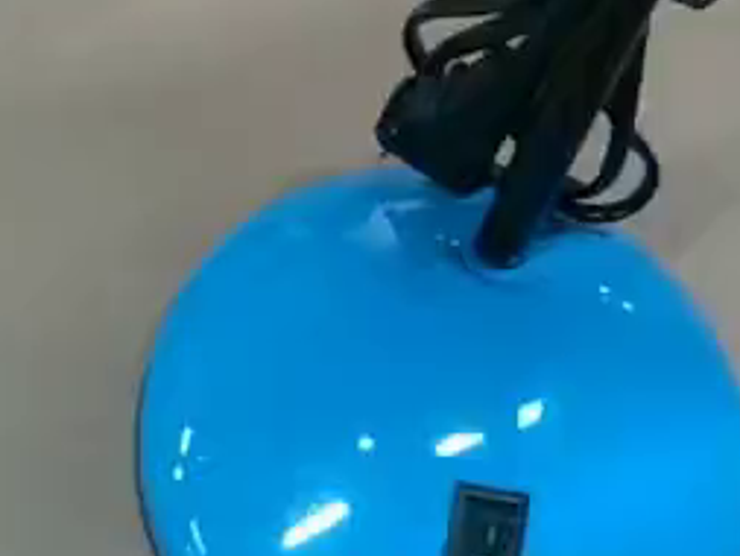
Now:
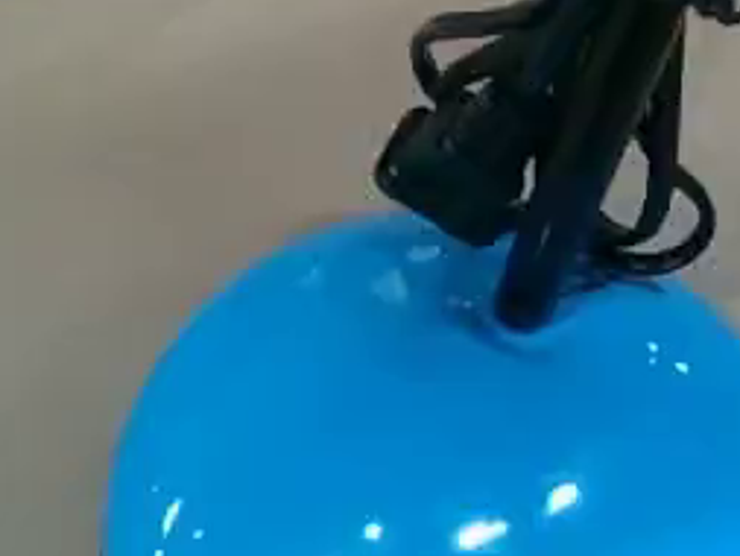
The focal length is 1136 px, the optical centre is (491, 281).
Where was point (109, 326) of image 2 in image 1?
[133, 224]
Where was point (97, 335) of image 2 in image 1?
[123, 231]
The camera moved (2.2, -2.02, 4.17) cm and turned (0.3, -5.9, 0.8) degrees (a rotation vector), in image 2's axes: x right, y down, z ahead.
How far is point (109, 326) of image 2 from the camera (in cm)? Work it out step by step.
Same point in image 1: (133, 224)
Lens distortion: small
Corrected for the turn = (133, 224) rotated by (-0.3, 5.9, -0.8) degrees = (257, 235)
Parallax in x = 257 - 109 = 148 px
Pixels from centre = 257 - 491 = -234 px
Depth = (focal length * move right - pixels from centre * move ahead) / parallax = (1136 * 2.2 - (-234) * 4.17) / 148 = (2499.2 - (-975.78)) / 148 = 3474.98 / 148 = 23.5 cm
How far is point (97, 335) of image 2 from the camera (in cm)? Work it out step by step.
Same point in image 1: (123, 231)
Lens distortion: small
Corrected for the turn = (123, 231) rotated by (-0.3, 5.9, -0.8) degrees = (248, 242)
Parallax in x = 248 - 97 = 151 px
Pixels from centre = 248 - 491 = -243 px
Depth = (focal length * move right - pixels from centre * move ahead) / parallax = (1136 * 2.2 - (-243) * 4.17) / 151 = (2499.2 - (-1013.31)) / 151 = 3512.51 / 151 = 23.3 cm
